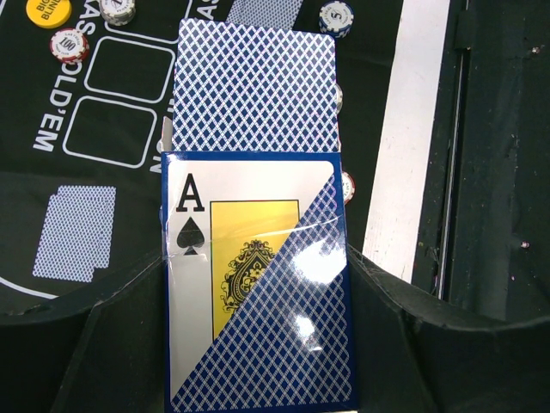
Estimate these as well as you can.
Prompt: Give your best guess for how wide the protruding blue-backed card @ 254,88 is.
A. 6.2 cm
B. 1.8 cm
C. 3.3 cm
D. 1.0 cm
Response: A

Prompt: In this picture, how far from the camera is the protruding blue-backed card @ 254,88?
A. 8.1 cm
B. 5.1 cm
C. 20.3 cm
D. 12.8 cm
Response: D

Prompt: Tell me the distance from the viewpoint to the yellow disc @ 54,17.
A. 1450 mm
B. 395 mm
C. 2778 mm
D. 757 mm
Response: B

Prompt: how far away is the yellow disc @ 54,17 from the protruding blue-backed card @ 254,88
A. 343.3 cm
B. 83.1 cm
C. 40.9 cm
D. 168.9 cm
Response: C

